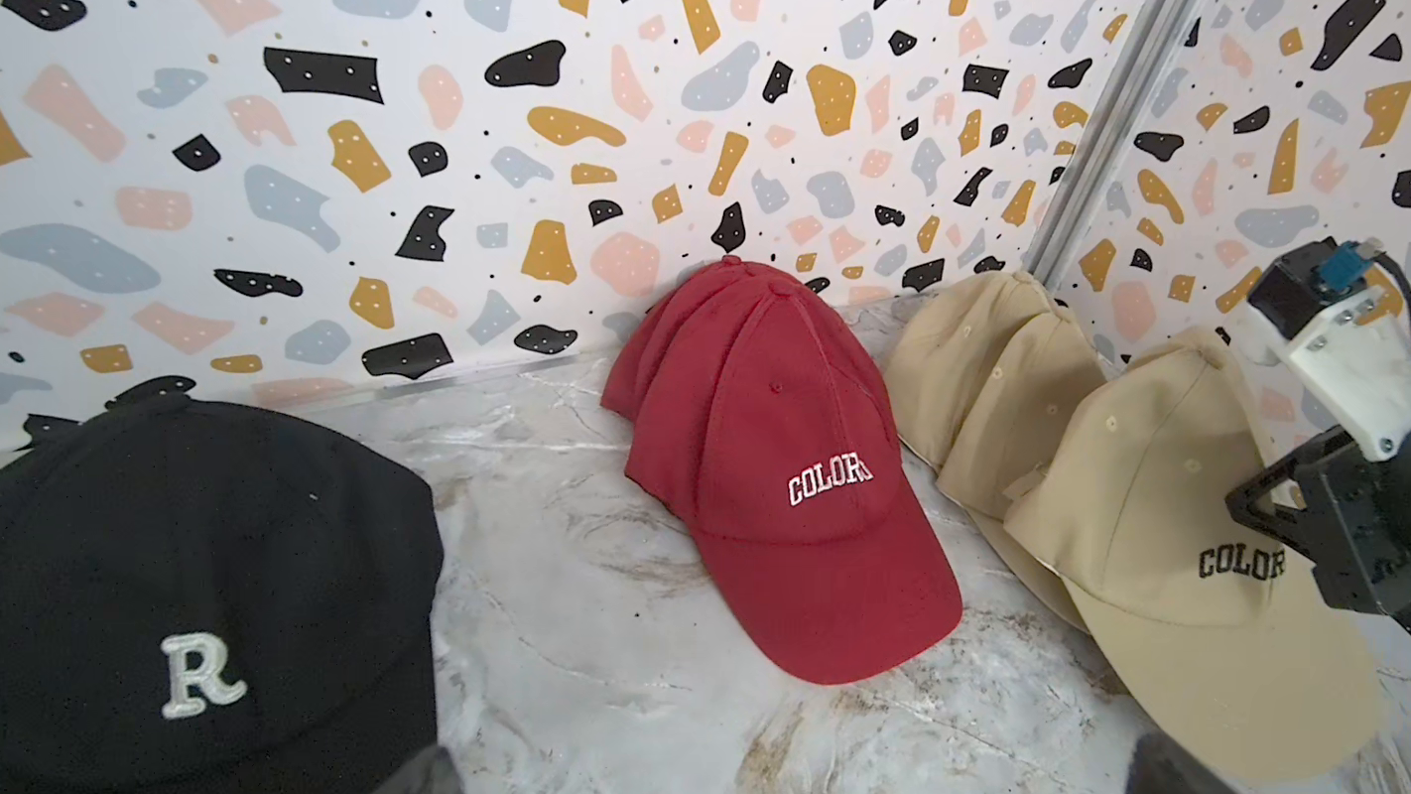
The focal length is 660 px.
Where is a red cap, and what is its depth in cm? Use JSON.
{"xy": [765, 450], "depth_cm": 40.6}
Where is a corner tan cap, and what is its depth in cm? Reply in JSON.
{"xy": [1248, 668], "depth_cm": 38.0}
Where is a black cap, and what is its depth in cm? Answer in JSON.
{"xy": [190, 569], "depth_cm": 27.7}
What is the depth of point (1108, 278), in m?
0.735
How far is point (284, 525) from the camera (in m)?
0.307
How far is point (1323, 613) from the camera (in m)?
0.397
